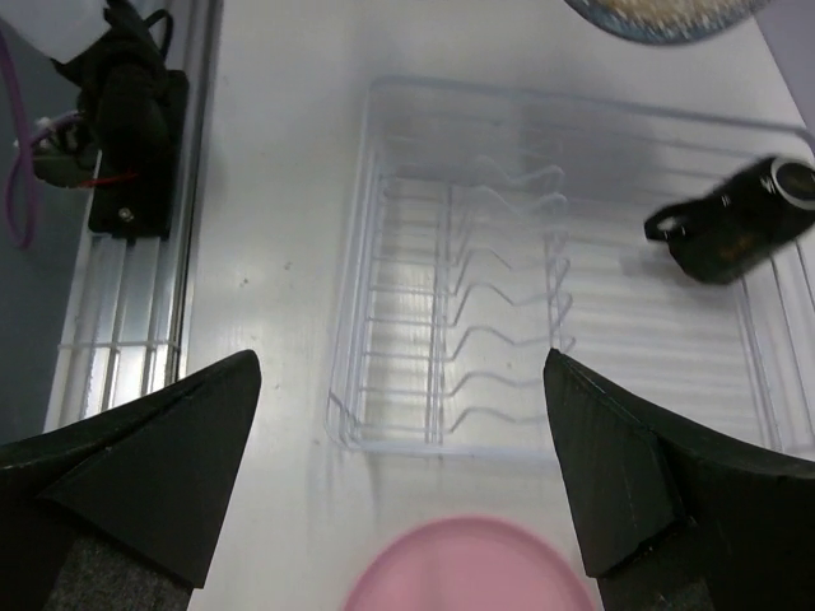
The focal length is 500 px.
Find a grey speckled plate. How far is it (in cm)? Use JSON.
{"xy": [646, 28], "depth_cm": 35.7}
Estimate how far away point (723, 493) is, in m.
0.061
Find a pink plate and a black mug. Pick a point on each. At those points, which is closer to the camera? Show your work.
Pink plate: at (453, 563), depth ≈ 37.7 cm
Black mug: at (720, 234), depth ≈ 42.9 cm
Compare the depths: 37.7 < 42.9
Closer: pink plate
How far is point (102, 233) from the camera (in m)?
0.461
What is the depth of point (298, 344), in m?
0.441
